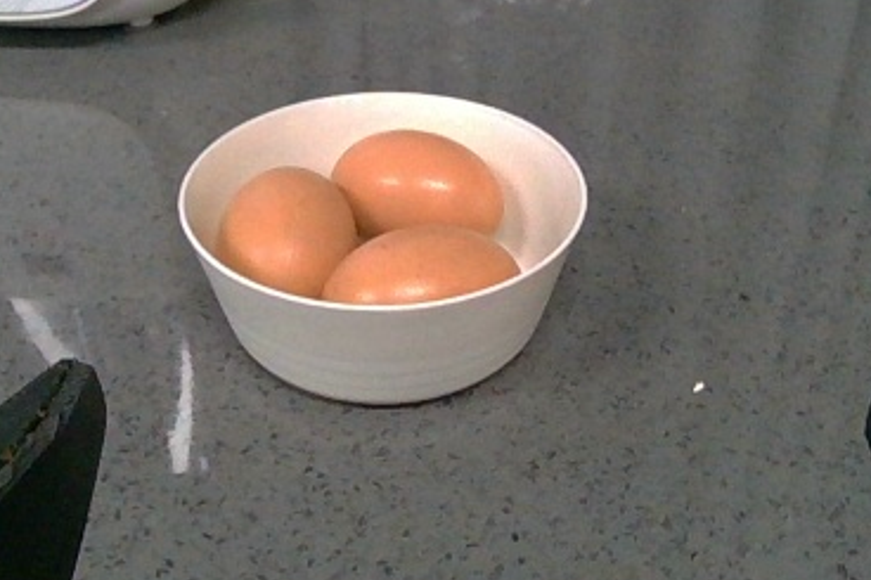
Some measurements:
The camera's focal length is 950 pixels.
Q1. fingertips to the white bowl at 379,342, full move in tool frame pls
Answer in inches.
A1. 0.5 inches left / 3.4 inches down / 4.3 inches forward.

